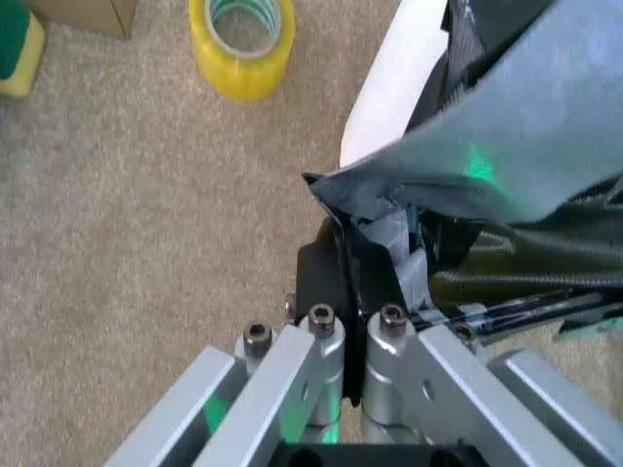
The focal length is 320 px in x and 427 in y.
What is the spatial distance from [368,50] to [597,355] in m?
0.473

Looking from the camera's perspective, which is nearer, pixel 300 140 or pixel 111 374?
pixel 111 374

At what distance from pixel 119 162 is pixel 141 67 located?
9.2 cm

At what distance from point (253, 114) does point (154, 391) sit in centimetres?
26.1

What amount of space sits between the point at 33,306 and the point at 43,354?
0.120 feet

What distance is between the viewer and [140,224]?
0.343m

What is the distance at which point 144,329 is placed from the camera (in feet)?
1.075

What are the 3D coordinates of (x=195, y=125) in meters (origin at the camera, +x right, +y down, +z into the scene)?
(-0.137, -0.098, 0.375)

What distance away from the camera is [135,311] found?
328mm

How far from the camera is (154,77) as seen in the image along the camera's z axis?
1.218 feet

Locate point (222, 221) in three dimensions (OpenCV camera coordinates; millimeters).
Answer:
(-102, -12, 366)

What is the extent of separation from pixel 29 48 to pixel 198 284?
0.253 meters

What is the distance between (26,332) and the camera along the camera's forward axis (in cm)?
30.2

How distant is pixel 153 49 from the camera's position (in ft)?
1.234

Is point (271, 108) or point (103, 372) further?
point (271, 108)

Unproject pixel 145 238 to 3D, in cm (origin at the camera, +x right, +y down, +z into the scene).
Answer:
(-17.9, 0.3, 34.2)

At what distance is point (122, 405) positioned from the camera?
312 mm

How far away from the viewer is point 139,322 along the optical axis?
0.328m

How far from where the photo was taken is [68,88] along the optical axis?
34.5 centimetres

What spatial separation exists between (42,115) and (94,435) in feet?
0.842
